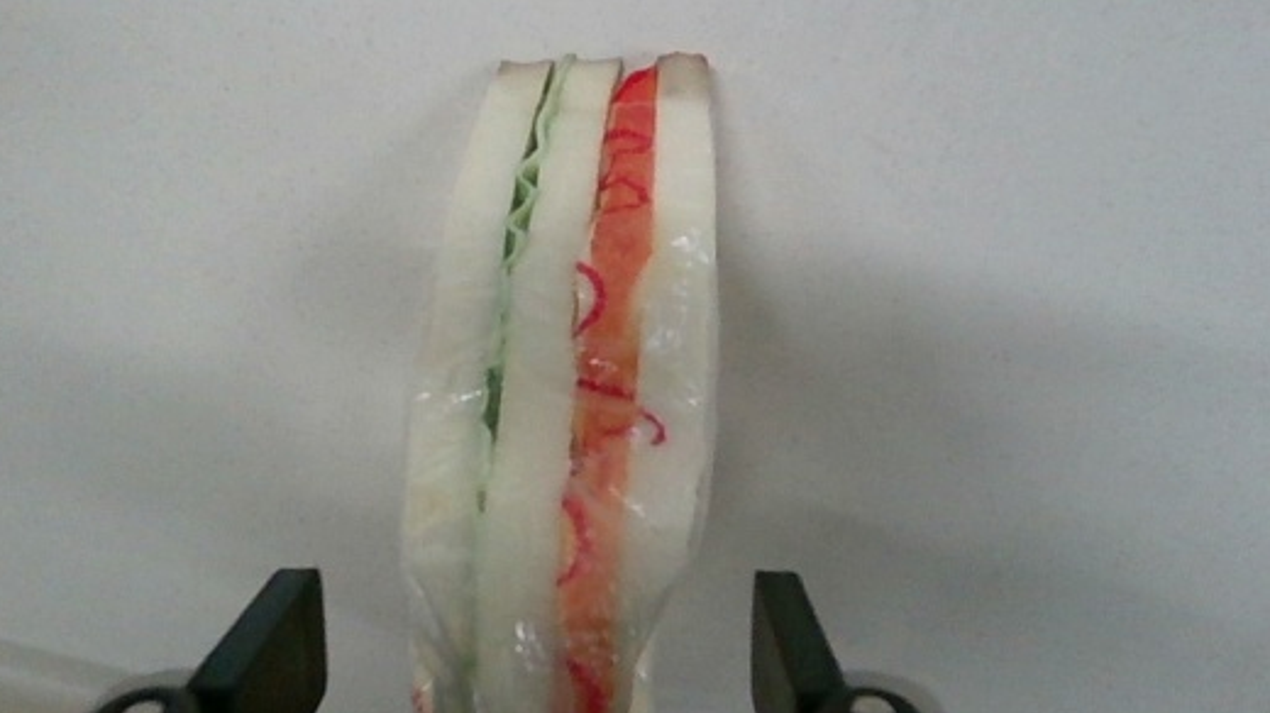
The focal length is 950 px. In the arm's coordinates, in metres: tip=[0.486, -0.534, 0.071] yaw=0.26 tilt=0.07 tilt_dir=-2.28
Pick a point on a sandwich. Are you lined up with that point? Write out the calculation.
Sandwich: at (562, 457)
Going straight down, the gripper lands at: (544, 601)
Error right in the picture ≈ 0.004 m
Error up in the picture ≈ 0.028 m
Picture right, in the arm's axes = (cos(yaw), sin(yaw)) = (cos(0.26), sin(0.26)) = (0.966, 0.257)
Picture up, in the arm's axes = (-sin(yaw), cos(yaw)) = (-0.257, 0.966)
Move = error right × picture right + error up × picture up = 0.004 × (0.966, 0.257) + 0.028 × (-0.257, 0.966) = (-0.003, 0.028) m
Goal = tip + move = (0.486, -0.534) + (-0.003, 0.028) = (0.483, -0.506) m
Distance to move = √((-0.003)² + 0.028²) = 0.028 m
Lined up (within 0.02 m)? 0.028 ≥ 0.02, so no
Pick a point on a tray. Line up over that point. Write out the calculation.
Tray: at (120, 140)
Going straight down, the gripper lands at: (544, 601)
Error right in the picture ≈ -0.105 m
Error up in the picture ≈ 0.077 m
Picture right, in the arm's axes = (cos(yaw), sin(yaw)) = (cos(0.26), sin(0.26)) = (0.966, 0.257)
Picture up, in the arm's axes = (-sin(yaw), cos(yaw)) = (-0.257, 0.966)
Move = error right × picture right + error up × picture up = -0.105 × (0.966, 0.257) + 0.077 × (-0.257, 0.966) = (-0.121, 0.047) m
Goal = tip + move = (0.486, -0.534) + (-0.121, 0.047) = (0.365, -0.487) m
Distance to move = √((-0.121)² + 0.047²) = 0.130 m
Lined up before moving (within 0.02 m)? 0.130 ≥ 0.02, so no
